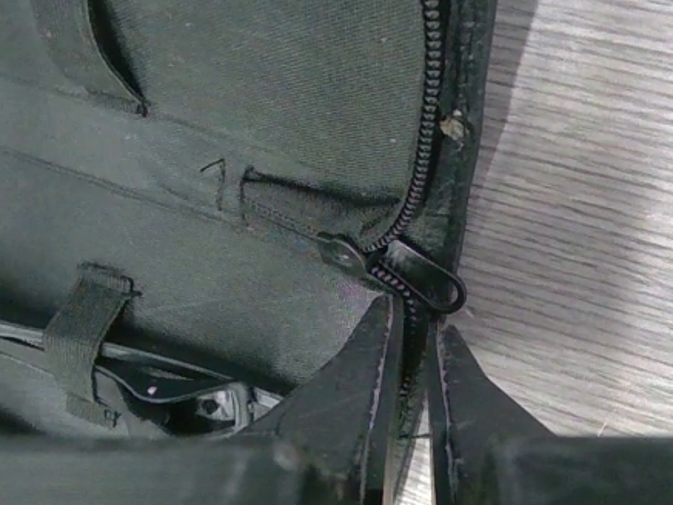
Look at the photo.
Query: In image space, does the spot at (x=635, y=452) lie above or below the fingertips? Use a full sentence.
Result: The spot at (x=635, y=452) appears below the fingertips in the photo.
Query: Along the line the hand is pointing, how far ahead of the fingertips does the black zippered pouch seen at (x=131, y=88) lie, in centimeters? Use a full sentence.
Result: Moving straight along its axis, the tool tip reaches the level of the black zippered pouch seen at (x=131, y=88) after 4.6cm.
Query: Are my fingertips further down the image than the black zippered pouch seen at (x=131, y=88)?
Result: Yes.
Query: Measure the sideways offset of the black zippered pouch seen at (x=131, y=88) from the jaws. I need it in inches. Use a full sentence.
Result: Lining my fingers up with the black zippered pouch seen at (x=131, y=88) takes a sideways move of 2.6in left.
